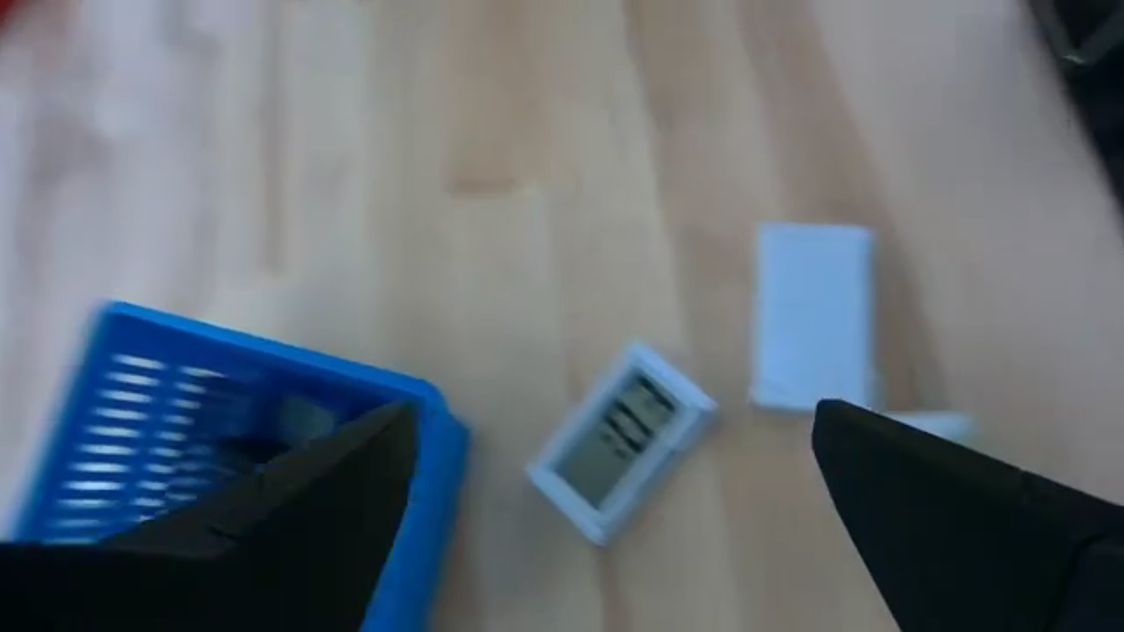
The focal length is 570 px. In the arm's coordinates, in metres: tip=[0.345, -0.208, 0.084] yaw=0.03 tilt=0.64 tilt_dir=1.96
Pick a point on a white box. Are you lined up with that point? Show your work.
White box: at (812, 316)
Where the gripper would land if lowered vertically: (662, 437)
Offset right in the picture: about 0.049 m
Offset up in the picture: about 0.037 m
Picture right, in the arm's axes = (cos(yaw), sin(yaw)) = (cos(0.03), sin(0.03)) = (1.000, 0.030)
Picture up, in the arm's axes = (-sin(yaw), cos(yaw)) = (-0.030, 1.000)
Move = offset right * picture right + offset up * picture up = 0.049 * (1.000, 0.030) + 0.037 * (-0.030, 1.000) = (0.048, 0.038) m
Goal = tip + move = (0.345, -0.208) + (0.048, 0.038) = (0.393, -0.170) m
Distance to move = sqrt(0.048^2 + 0.038^2) = 0.061 m
Lined up (within 0.02 m)? 0.061 >= 0.02, so no
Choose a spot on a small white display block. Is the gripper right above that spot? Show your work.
Small white display block: at (619, 438)
Where the gripper would land if lowered vertically: (662, 437)
Offset right in the picture: about -0.015 m
Offset up in the picture: about -0.001 m
Picture right, in the arm's axes = (cos(yaw), sin(yaw)) = (cos(0.03), sin(0.03)) = (1.000, 0.030)
Picture up, in the arm's axes = (-sin(yaw), cos(yaw)) = (-0.030, 1.000)
Move = offset right * picture right + offset up * picture up = -0.015 * (1.000, 0.030) + (-0.001) * (-0.030, 1.000) = (-0.015, -0.001) m
Goal = tip + move = (0.345, -0.208) + (-0.015, -0.001) = (0.330, -0.209) m
Distance to move = sqrt((-0.015)^2 + (-0.001)^2) = 0.015 m
Lined up (within 0.02 m)? 0.015 < 0.02, so yes
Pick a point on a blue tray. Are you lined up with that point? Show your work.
Blue tray: at (158, 404)
Where the gripper would land if lowered vertically: (662, 437)
Offset right in the picture: about -0.204 m
Offset up in the picture: about 0.013 m
Picture right, in the arm's axes = (cos(yaw), sin(yaw)) = (cos(0.03), sin(0.03)) = (1.000, 0.030)
Picture up, in the arm's axes = (-sin(yaw), cos(yaw)) = (-0.030, 1.000)
Move = offset right * picture right + offset up * picture up = -0.204 * (1.000, 0.030) + 0.013 * (-0.030, 1.000) = (-0.204, 0.007) m
Goal = tip + move = (0.345, -0.208) + (-0.204, 0.007) = (0.141, -0.201) m
Distance to move = sqrt((-0.204)^2 + 0.007^2) = 0.204 m
Lined up (within 0.02 m)? 0.204 >= 0.02, so no
